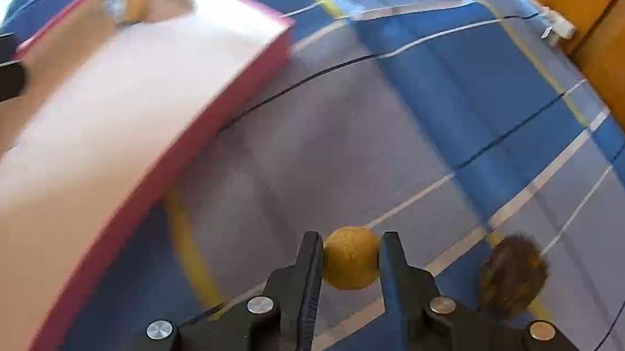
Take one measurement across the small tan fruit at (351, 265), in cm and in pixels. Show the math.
Physical size ≈ 2.4 cm
Edge pixels: (351, 226), (351, 290)
Size in pixels = 290 - 226 = 64 px
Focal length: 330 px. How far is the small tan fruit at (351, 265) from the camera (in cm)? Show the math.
Depth = focal length * physical size / size in pixels = 330 * 2.4 / 64 = 12.4 cm
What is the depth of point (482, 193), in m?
0.198
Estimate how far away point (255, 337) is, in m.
0.068
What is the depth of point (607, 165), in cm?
23.1
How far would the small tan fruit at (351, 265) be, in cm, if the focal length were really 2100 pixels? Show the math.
Depth = focal length * physical size / size in pixels = 2100 * 2.4 / 64 = 78.8 cm
